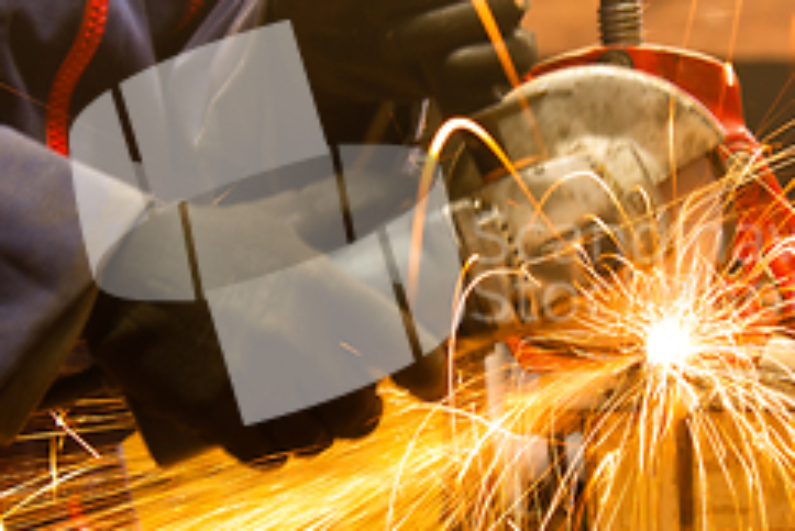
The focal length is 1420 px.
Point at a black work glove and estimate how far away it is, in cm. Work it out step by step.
Position in the image: (272, 324)
Edges: (90, 351), (394, 298)
Size in pixels = sqrt((394 - 90)^2 + (351 - 298)^2) = 309 px
Actual size ≈ 18.0 cm
Depth = focal length * actual size / size in pixels = 1420 * 18.0 / 309 = 82.7 cm
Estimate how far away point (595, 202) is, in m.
0.865
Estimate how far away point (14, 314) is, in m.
0.790
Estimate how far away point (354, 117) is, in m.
1.034
